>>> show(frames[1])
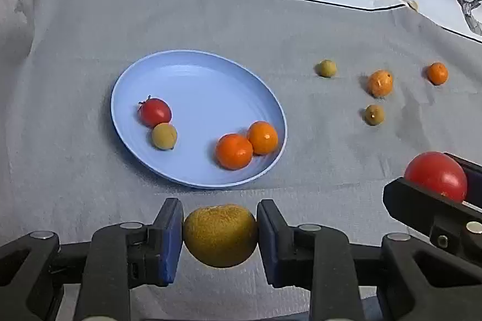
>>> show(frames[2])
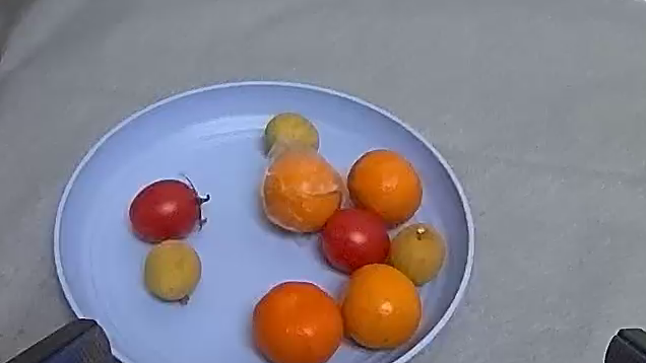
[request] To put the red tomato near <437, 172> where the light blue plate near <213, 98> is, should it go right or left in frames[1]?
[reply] left
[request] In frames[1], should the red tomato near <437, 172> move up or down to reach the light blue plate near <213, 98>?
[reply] up
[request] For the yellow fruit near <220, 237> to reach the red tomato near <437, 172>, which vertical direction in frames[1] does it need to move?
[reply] up
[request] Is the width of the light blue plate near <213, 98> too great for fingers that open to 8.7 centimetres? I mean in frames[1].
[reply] Yes
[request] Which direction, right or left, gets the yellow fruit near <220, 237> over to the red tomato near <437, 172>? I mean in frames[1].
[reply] right
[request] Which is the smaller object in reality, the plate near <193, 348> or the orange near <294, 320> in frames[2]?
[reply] orange
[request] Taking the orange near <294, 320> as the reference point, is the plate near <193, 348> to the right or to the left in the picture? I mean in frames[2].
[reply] left
